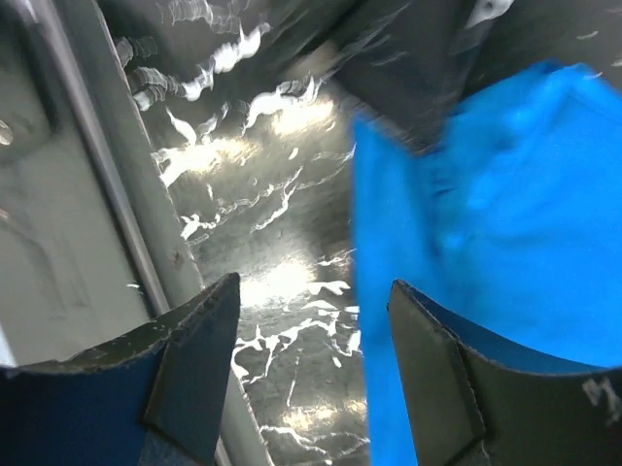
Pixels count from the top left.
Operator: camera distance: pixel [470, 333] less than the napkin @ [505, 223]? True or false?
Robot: true
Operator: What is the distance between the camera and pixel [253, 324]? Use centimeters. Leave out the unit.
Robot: 22.7
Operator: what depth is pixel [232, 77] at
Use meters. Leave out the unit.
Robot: 0.209
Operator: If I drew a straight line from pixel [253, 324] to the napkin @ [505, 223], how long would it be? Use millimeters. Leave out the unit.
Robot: 150
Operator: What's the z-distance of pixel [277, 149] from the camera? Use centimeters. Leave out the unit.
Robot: 21.0
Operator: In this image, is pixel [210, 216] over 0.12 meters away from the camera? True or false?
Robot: true
